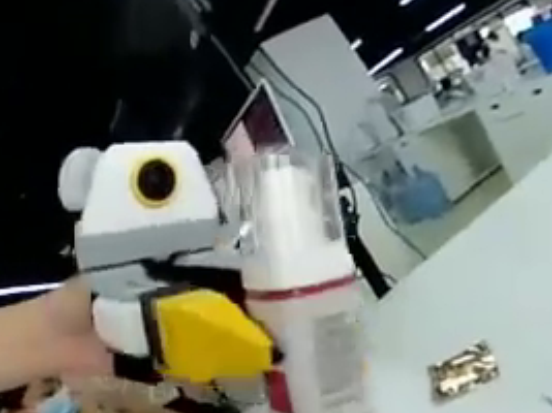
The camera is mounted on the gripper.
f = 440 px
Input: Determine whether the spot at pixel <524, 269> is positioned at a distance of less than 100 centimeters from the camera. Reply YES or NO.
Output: YES.
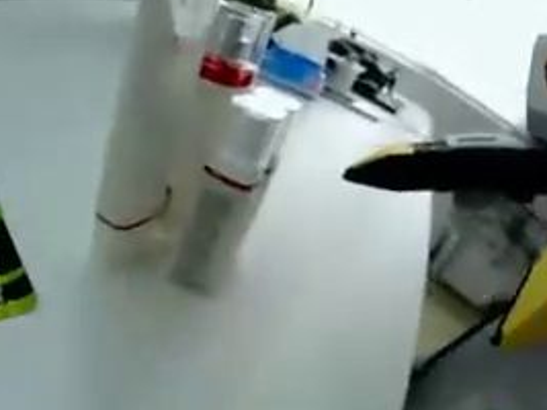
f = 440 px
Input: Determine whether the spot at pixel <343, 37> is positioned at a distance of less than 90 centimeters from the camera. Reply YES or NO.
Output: NO.
